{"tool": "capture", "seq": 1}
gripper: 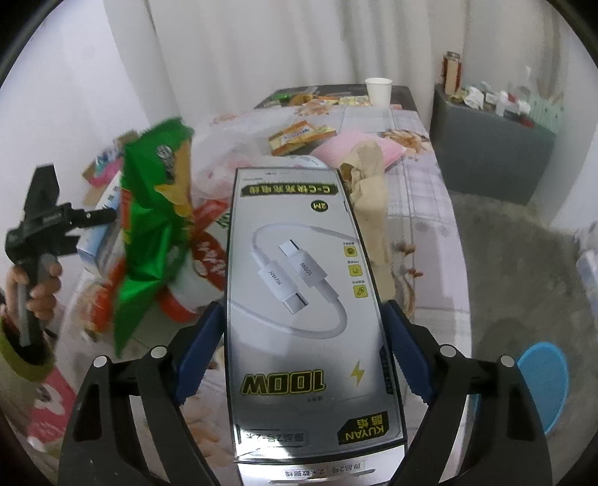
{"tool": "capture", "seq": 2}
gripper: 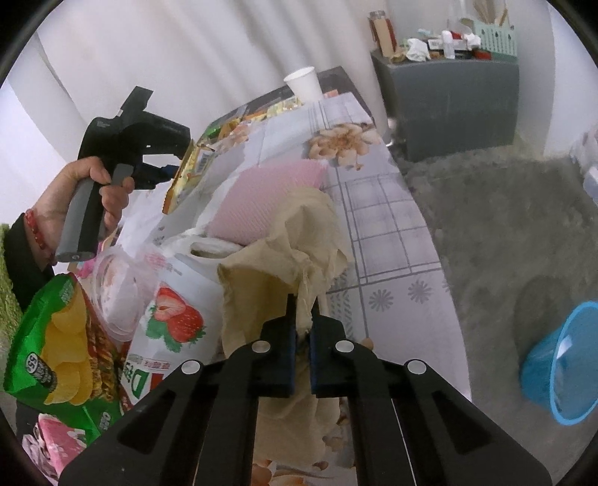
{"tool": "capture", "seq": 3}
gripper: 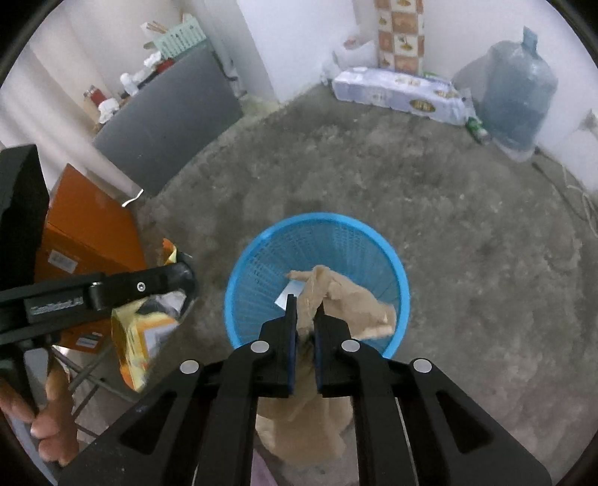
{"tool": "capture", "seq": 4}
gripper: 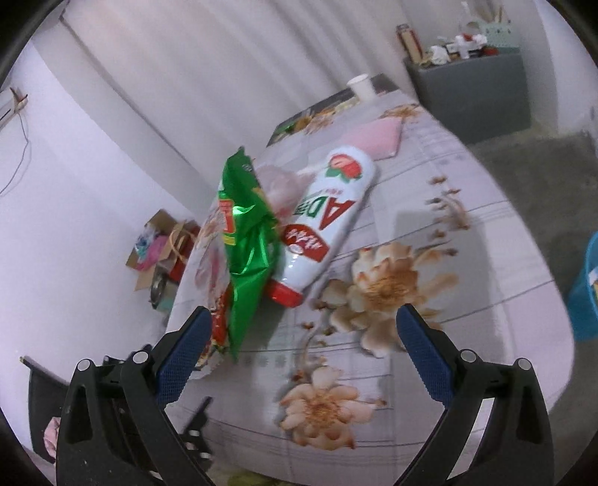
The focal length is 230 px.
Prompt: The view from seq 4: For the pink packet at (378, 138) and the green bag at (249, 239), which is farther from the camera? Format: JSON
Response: {"value": "pink packet"}

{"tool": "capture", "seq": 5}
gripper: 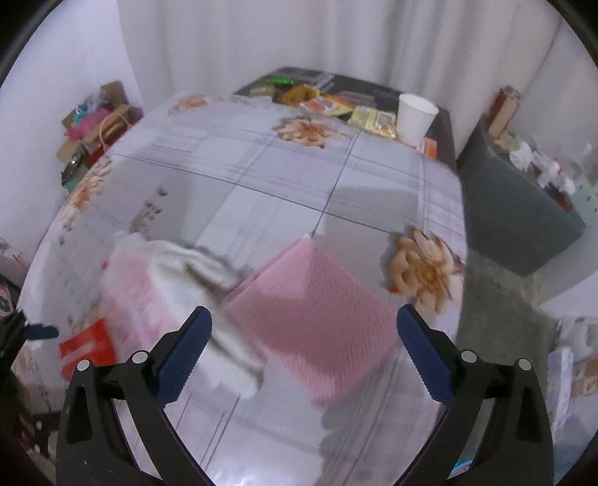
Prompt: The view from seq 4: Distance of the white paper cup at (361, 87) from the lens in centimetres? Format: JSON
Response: {"value_cm": 51.8}

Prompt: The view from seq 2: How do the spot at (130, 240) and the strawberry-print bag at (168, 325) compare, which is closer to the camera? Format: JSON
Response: {"value": "strawberry-print bag at (168, 325)"}

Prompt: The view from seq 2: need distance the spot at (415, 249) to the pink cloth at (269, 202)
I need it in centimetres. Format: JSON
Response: {"value_cm": 14.4}

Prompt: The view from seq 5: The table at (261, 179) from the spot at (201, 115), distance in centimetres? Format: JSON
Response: {"value_cm": 19.6}

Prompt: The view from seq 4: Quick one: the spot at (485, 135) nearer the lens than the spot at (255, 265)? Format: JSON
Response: {"value": false}

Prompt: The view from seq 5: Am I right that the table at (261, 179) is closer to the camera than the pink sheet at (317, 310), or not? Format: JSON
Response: {"value": false}

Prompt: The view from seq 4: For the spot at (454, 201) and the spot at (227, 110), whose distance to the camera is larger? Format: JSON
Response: {"value": "spot at (227, 110)"}

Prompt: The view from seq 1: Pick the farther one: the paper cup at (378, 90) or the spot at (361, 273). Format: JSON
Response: {"value": "paper cup at (378, 90)"}

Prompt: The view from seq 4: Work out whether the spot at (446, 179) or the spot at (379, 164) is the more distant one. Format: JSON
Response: {"value": "spot at (379, 164)"}

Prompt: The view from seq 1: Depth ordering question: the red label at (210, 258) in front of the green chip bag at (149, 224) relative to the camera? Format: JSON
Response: {"value": false}

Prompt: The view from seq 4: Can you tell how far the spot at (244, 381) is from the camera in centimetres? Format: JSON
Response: {"value_cm": 23.6}

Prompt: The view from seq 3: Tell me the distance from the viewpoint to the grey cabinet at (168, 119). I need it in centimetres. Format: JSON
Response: {"value_cm": 66.1}

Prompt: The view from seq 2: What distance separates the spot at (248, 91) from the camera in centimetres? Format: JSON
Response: {"value_cm": 74.1}

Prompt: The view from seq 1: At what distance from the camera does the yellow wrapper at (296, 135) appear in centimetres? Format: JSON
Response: {"value_cm": 35.0}

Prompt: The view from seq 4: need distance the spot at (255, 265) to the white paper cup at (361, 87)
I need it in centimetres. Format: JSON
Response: {"value_cm": 59.7}

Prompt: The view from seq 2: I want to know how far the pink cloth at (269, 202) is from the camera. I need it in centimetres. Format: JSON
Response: {"value_cm": 22.8}

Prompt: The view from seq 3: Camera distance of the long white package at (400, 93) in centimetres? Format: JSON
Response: {"value_cm": 67.5}

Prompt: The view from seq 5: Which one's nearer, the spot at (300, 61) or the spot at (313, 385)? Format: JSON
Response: {"value": "spot at (313, 385)"}

